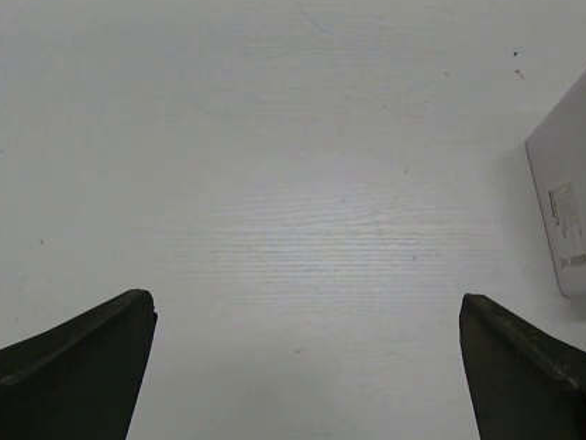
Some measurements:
Query: Tell me how far into the scene the spot at pixel (437, 54) sits, measured from the camera. (Unit: cm) Round it.
Result: 49 centimetres.
Query: Find the depth of the spot at pixel (457, 41). (Unit: cm) Round it.
Result: 49 centimetres.
Query: Can you tell me whether the spot at pixel (88, 272) or the spot at pixel (96, 315) is closer to the camera?
Result: The spot at pixel (96, 315).
Query: Give me the depth of the spot at pixel (178, 281). (Unit: cm) Round it.
Result: 43 centimetres.
